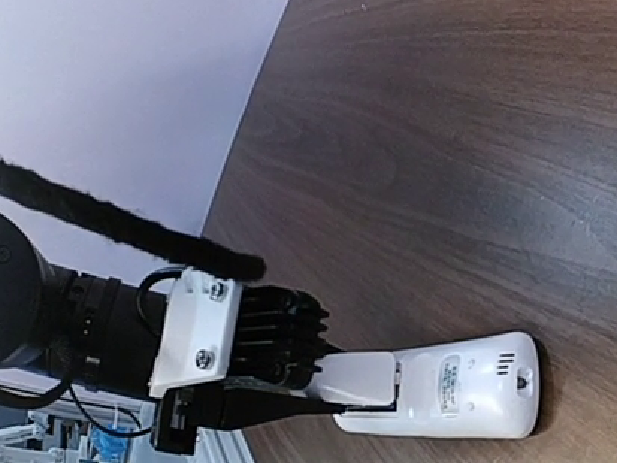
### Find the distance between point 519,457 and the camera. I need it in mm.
188 millimeters

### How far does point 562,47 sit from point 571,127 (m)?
0.049 meters

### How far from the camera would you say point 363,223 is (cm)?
35.1 centimeters

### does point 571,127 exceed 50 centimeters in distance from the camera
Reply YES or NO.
NO

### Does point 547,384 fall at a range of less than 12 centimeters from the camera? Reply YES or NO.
NO

